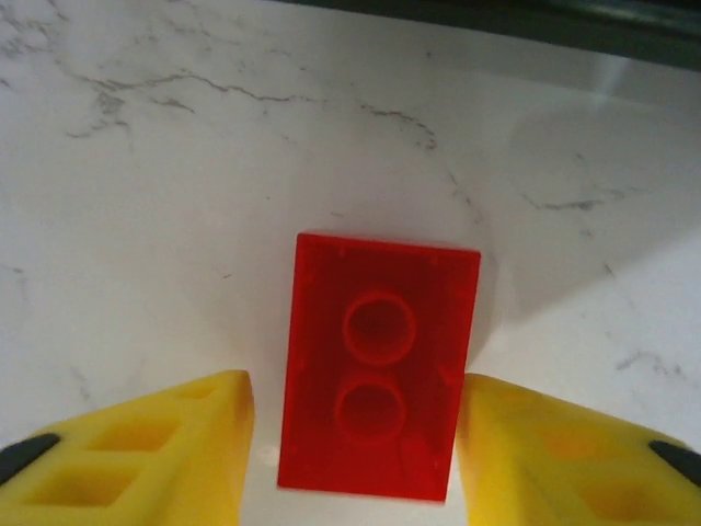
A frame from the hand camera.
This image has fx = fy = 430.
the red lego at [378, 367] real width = 1.3 inches
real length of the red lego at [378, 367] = 2.0 inches
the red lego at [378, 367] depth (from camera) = 3.2 inches
